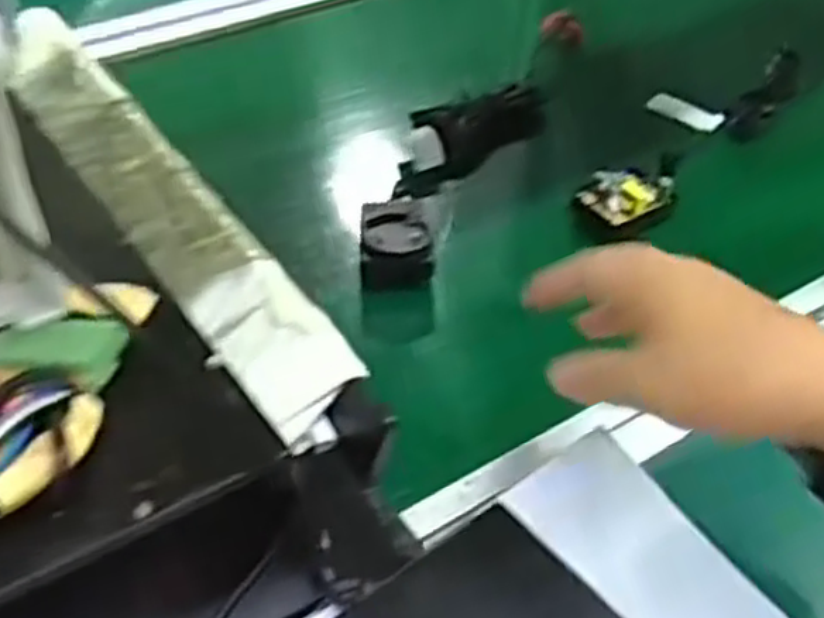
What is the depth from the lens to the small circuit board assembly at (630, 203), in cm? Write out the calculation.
Edges: (572, 201), (675, 195)
Real size across the line of sight ≈ 6.1 cm
Size in pixels = √((675 - 572)² + (201 - 195)²) = 103 px
Focal length ≈ 970 px
Depth = focal length × real size / size in pixels = 970 × 6.1 / 103 = 57.4 cm
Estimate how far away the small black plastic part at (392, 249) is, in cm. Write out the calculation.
Edges: (396, 197), (395, 290)
Real size across the line of sight ≈ 5.2 cm
Size in pixels = √((396 - 395)² + (290 - 197)²) = 93 px
Depth = focal length × real size / size in pixels = 970 × 5.2 / 93 = 54.2 cm
